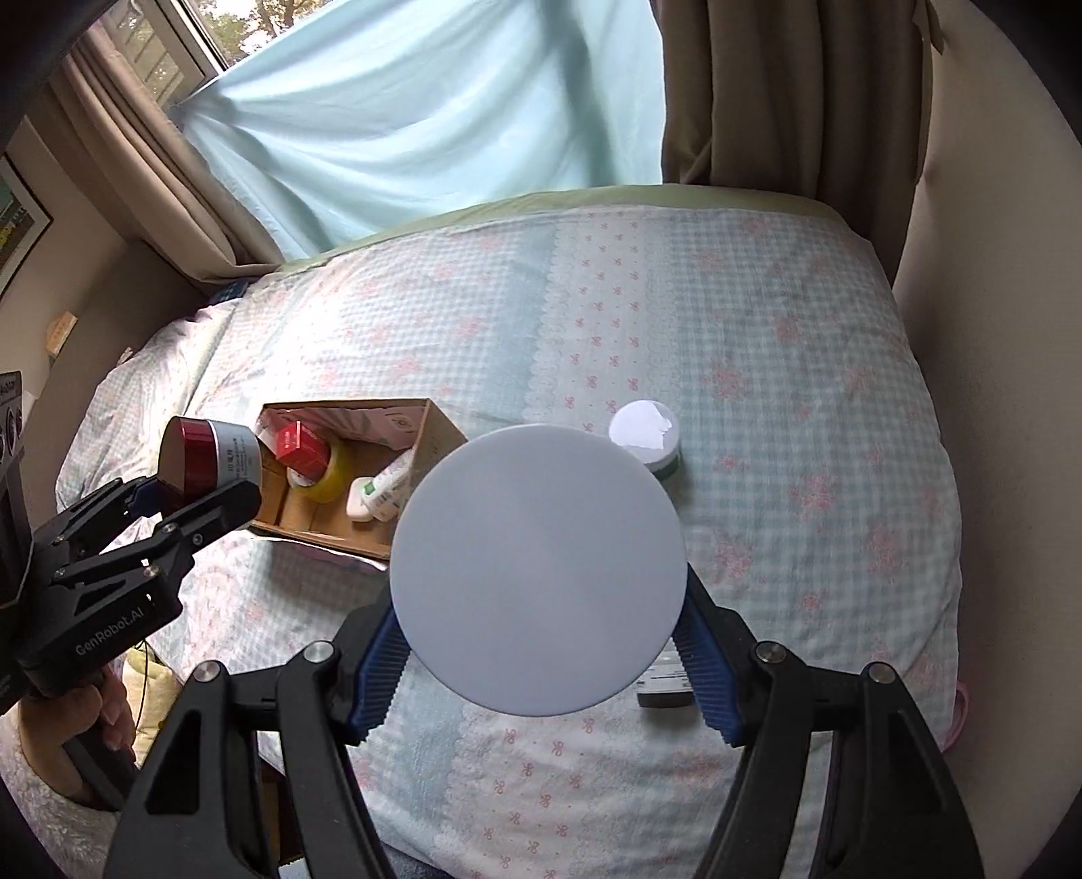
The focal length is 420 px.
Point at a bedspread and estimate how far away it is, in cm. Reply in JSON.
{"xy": [813, 489], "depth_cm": 35.2}
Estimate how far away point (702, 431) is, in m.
0.416
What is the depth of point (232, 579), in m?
0.519
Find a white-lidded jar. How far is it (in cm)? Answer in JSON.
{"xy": [644, 429], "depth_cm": 38.3}
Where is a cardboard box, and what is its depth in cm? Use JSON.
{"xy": [377, 431], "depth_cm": 48.1}
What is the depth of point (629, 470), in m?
0.088
